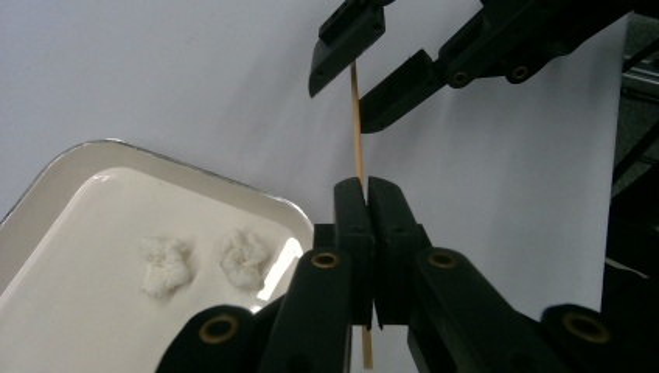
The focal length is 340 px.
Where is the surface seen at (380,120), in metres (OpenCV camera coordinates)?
(0.023, -0.029, 0.147)

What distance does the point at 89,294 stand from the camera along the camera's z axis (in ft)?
0.525

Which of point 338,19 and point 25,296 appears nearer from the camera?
point 338,19

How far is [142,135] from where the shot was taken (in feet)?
0.647

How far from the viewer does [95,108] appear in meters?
0.206

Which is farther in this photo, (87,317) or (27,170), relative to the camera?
(27,170)

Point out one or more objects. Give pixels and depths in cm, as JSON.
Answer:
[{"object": "tray", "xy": [80, 233], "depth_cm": 17.2}, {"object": "thin wooden skewer", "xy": [358, 126], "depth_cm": 15.2}]

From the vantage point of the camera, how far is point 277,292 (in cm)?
15.7

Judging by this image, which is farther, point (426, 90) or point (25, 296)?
point (25, 296)

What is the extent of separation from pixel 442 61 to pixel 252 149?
109 mm

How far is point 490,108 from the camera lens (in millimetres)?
196

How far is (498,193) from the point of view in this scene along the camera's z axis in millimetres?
175

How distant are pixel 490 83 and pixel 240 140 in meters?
0.154

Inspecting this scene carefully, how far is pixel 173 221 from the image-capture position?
0.173m

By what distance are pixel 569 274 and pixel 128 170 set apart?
231 millimetres

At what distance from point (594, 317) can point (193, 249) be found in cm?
15.7

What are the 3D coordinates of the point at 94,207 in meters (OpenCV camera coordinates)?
(-0.124, 0.011, 0.177)

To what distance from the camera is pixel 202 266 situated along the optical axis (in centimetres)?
16.3
